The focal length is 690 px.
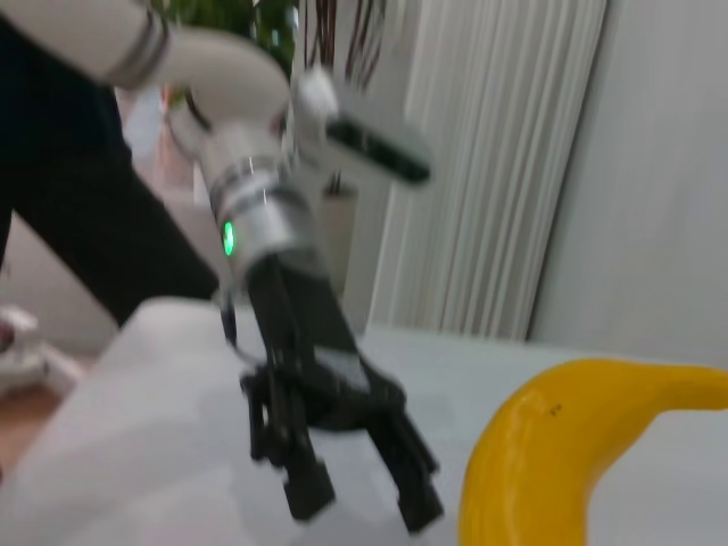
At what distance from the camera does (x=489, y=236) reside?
1761mm

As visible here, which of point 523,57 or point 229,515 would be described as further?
point 523,57

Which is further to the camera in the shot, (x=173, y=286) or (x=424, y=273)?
(x=424, y=273)

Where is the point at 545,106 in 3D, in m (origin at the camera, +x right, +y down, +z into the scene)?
(0.425, -0.412, 1.695)

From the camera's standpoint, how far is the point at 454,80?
1.644 meters

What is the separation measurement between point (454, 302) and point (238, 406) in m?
1.295

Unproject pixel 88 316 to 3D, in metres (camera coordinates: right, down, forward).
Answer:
(-0.857, 0.128, 2.099)

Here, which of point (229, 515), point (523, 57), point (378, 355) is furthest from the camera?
point (523, 57)

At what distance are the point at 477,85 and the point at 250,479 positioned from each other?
1.356 meters

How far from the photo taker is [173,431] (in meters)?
0.507

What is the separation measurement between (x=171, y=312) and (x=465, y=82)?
1.138 meters

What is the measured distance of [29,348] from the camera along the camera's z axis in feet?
6.132

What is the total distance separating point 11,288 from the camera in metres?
2.045

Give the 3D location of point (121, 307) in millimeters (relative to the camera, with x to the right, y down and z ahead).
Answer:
(-451, 60, 1247)

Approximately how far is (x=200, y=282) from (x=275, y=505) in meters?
0.888

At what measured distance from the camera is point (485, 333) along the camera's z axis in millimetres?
1859

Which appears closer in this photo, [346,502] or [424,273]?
[346,502]

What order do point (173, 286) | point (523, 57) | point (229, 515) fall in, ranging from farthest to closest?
point (523, 57) > point (173, 286) > point (229, 515)

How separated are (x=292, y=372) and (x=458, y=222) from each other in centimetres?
144.9

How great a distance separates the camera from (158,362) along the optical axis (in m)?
0.609

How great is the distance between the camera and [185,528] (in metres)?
0.412

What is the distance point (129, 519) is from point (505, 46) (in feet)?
4.791

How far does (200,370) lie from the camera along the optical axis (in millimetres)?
604
